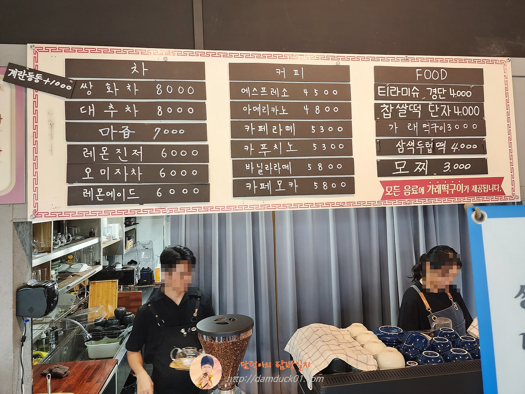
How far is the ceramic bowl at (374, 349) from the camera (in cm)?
135.0
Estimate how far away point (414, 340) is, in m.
1.34
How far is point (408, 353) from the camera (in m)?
1.33
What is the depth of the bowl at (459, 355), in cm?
129.0
